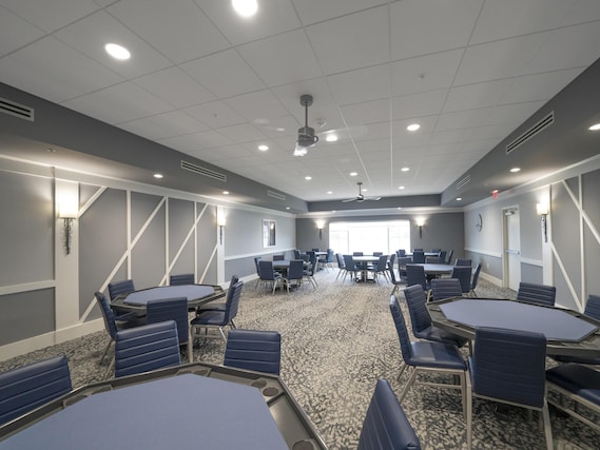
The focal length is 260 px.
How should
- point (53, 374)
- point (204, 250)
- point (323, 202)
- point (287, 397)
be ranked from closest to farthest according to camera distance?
point (287, 397), point (53, 374), point (204, 250), point (323, 202)

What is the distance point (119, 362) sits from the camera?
5.96 feet

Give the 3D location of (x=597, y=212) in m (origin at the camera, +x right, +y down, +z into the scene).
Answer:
(4.45, -0.19, 3.64)

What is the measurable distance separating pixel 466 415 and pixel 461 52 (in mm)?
2918

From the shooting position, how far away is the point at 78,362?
11.0 feet

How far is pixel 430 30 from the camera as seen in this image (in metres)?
1.88

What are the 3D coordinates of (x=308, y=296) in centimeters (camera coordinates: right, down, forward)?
(24, 184, 661)

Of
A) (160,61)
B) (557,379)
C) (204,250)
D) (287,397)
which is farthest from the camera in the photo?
(204,250)

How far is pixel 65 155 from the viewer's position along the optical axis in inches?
135

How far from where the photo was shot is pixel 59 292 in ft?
13.4

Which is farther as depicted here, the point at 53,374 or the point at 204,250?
the point at 204,250

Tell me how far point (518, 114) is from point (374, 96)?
78.5 inches

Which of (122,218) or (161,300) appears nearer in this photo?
(161,300)

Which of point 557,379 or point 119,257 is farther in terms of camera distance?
point 119,257

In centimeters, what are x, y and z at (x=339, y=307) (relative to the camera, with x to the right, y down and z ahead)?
(87, 179, 558)

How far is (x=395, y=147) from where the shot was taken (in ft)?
14.5

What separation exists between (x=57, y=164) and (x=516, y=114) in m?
6.36

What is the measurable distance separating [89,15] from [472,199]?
30.3 ft

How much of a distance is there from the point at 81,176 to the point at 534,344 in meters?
5.95

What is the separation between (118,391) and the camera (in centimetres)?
139

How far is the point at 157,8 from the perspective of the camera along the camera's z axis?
1.76m

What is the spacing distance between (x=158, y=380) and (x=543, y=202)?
670cm

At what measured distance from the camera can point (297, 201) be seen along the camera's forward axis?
34.2 ft
